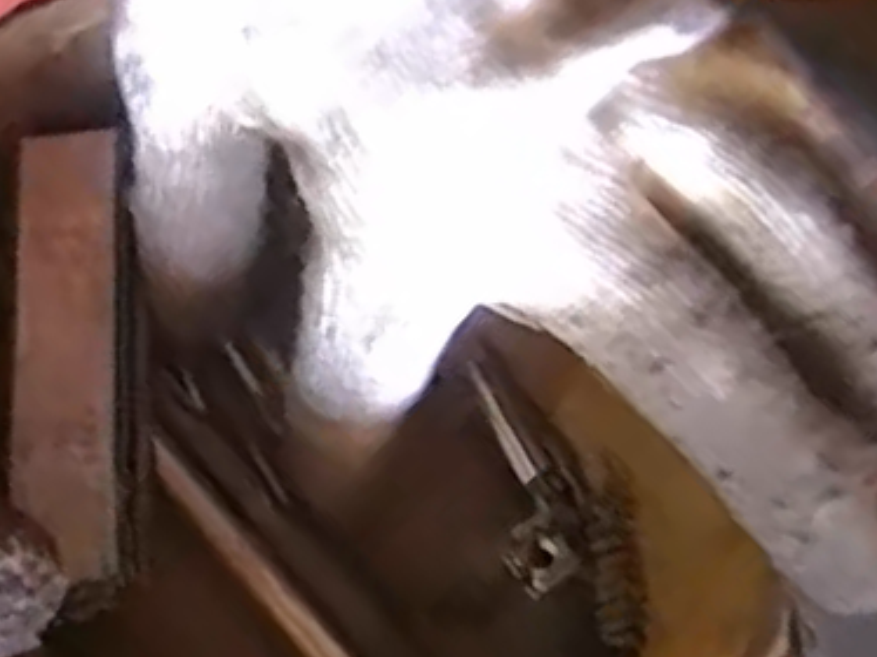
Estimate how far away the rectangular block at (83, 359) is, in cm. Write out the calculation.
Edges: (92, 128), (78, 588)
Physical size: about 9.2 cm
Size in pixels = sqrt((92 - 78)^2 + (588 - 128)^2) = 460 px
Focal length: about 1390 px
Depth = focal length * physical size / size in pixels = 1390 * 9.2 / 460 = 27.8 cm
